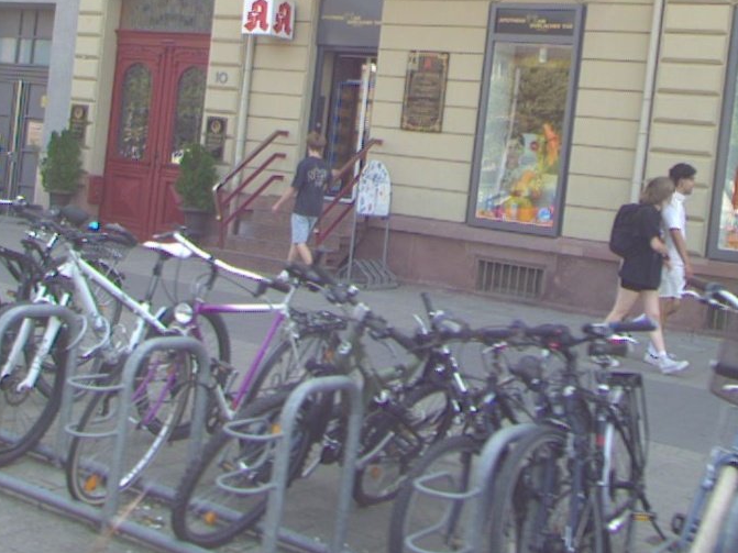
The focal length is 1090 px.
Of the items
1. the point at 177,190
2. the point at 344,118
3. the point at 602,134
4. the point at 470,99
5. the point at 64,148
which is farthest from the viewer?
the point at 344,118

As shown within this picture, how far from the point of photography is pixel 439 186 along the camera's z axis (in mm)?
14002

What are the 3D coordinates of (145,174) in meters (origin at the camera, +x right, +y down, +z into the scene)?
(-3.47, -1.54, 16.79)

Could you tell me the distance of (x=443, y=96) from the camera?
13.9 meters

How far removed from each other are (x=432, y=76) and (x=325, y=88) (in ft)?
6.76

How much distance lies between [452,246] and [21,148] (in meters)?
8.81

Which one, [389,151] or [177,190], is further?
[177,190]

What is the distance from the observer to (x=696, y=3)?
12180mm

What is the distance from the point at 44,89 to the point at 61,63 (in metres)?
1.19

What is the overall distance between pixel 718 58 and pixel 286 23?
19.1 feet

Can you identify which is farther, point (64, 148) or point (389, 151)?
point (64, 148)

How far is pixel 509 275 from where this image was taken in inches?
540

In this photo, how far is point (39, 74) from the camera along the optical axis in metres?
18.6

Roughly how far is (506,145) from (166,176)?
5.45 m

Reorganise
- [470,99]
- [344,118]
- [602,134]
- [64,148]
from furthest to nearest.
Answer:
[344,118]
[64,148]
[470,99]
[602,134]

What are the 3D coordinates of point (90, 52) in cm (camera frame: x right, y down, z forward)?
(-438, -340, 1689)

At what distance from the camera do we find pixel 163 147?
54.6 ft

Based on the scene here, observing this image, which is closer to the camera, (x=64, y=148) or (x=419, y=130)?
(x=419, y=130)

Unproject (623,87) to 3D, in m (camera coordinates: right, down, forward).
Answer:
(3.00, -2.16, 12.74)

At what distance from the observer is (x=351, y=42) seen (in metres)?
14.8

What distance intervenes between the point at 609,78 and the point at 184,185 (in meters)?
6.12

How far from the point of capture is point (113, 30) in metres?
16.9

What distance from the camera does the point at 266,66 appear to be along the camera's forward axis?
15345mm
